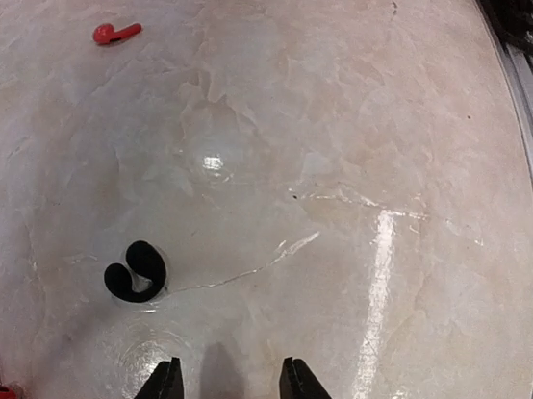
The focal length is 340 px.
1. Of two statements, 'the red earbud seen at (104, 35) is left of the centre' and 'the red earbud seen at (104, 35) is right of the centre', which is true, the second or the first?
the first
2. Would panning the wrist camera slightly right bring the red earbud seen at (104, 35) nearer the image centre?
no
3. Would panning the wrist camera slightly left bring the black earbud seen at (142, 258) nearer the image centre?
yes
